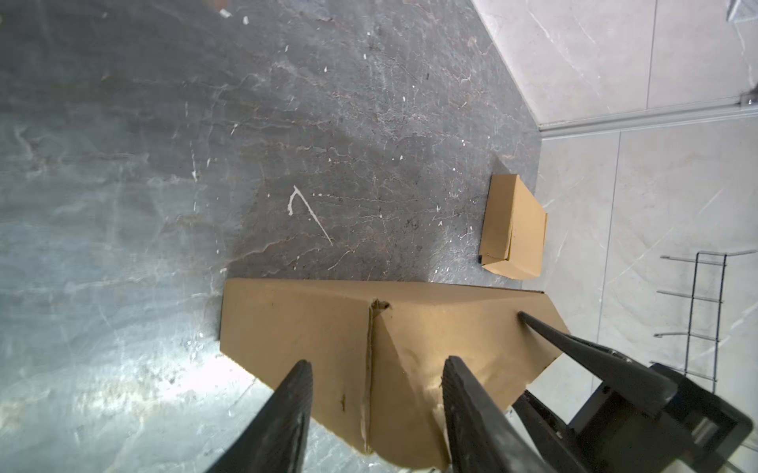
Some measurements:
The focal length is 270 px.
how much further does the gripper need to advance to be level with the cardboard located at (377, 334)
1.0 cm

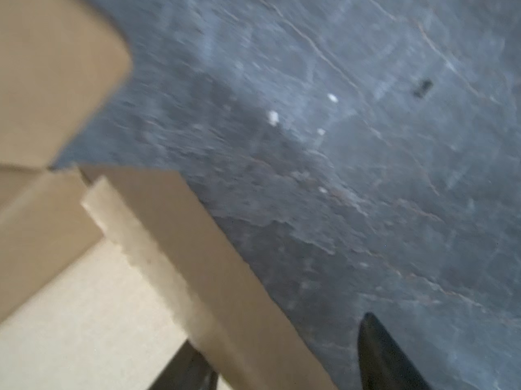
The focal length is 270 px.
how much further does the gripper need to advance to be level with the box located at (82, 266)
3.1 cm

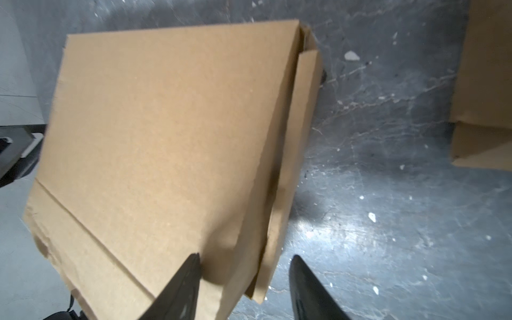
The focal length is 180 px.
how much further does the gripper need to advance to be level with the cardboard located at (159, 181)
3.5 cm

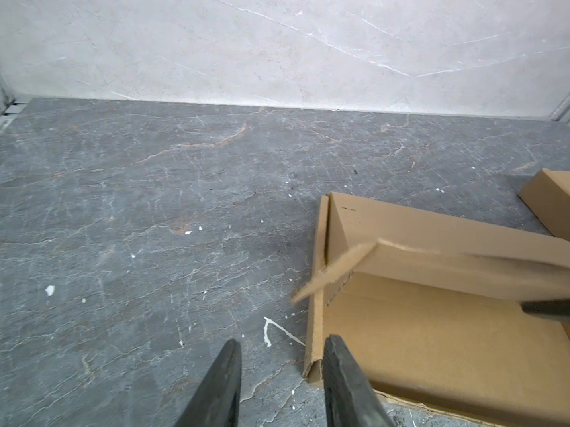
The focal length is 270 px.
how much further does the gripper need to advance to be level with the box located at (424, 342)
11.4 cm

